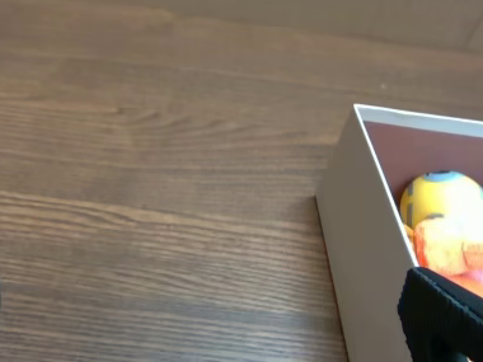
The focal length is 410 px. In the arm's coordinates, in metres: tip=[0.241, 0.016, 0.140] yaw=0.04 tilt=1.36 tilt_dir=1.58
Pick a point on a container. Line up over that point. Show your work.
Container: pixel (353, 221)
Spot straight below the gripper: below the image
Error right in the image ≈ 0.108 m
Error up in the image ≈ 0.111 m
Image right, in the arm's axes = (cos(yaw), sin(yaw)) = (cos(0.04), sin(0.04)) = (0.999, 0.040)
Image up, in the arm's axes = (-sin(yaw), cos(yaw)) = (-0.040, 0.999)
Move = error right * image right + error up * image up = 0.108 * (0.999, 0.040) + 0.111 * (-0.040, 0.999) = (0.103, 0.115) m
Goal = tip + move = (0.241, 0.016) + (0.103, 0.115) = (0.344, 0.131) m
Length of the move = sqrt(0.103^2 + 0.115^2) = 0.154 m
Lined up to begin with (within 0.02 m)? 0.154 >= 0.02, so no
